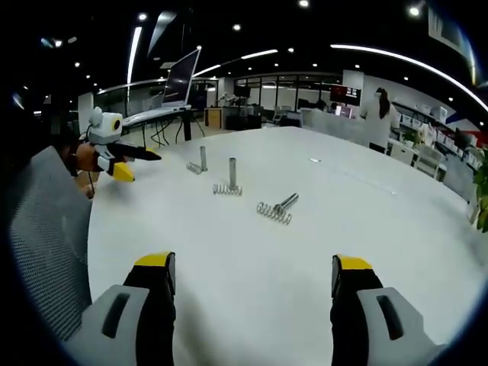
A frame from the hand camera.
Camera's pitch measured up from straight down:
62 deg
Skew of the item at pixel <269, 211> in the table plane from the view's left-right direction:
39 deg
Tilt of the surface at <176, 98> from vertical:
12 deg
